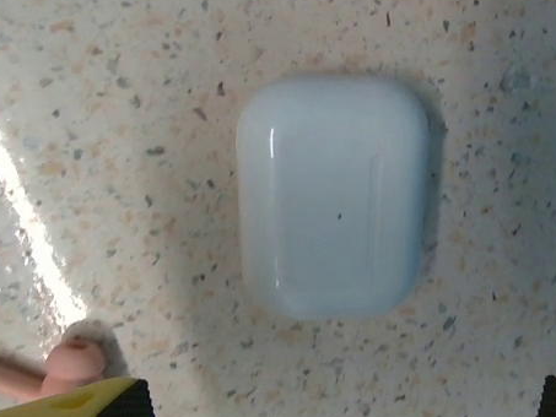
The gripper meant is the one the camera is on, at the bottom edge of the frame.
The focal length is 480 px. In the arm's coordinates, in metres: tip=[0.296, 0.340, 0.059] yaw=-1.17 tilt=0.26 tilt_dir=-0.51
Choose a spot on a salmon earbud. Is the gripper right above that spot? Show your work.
Salmon earbud: pixel (52, 368)
Spot straight below the gripper: (321, 330)
Offset right in the image ≈ -0.067 m
Offset up in the image ≈ -0.010 m
Image right, in the arm's axes = (cos(yaw), sin(yaw)) = (cos(-1.17), sin(-1.17)) = (0.390, -0.921)
Image up, in the arm's axes = (-sin(yaw), cos(yaw)) = (0.921, 0.390)
Move = offset right * image right + offset up * image up = -0.067 * (0.390, -0.921) + (-0.010) * (0.921, 0.390) = (-0.035, 0.058) m
Target = tip + move = (0.296, 0.340) + (-0.035, 0.058) = (0.261, 0.398) m
Length of the move = sqrt((-0.035)^2 + 0.058^2) = 0.068 m
Lined up (within 0.02 m)? 0.068 >= 0.02, so no
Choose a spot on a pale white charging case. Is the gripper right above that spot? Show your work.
Pale white charging case: pixel (334, 196)
Spot straight below the gripper: (321, 330)
Offset right in the image ≈ 0.004 m
Offset up in the image ≈ 0.034 m
Image right, in the arm's axes = (cos(yaw), sin(yaw)) = (cos(-1.17), sin(-1.17)) = (0.390, -0.921)
Image up, in the arm's axes = (-sin(yaw), cos(yaw)) = (0.921, 0.390)
Move = offset right * image right + offset up * image up = 0.004 * (0.390, -0.921) + 0.034 * (0.921, 0.390) = (0.033, 0.010) m
Target = tip + move = (0.296, 0.340) + (0.033, 0.010) = (0.329, 0.350) m
Length of the move = sqrt(0.033^2 + 0.010^2) = 0.034 m
Lined up (within 0.02 m)? 0.034 >= 0.02, so no
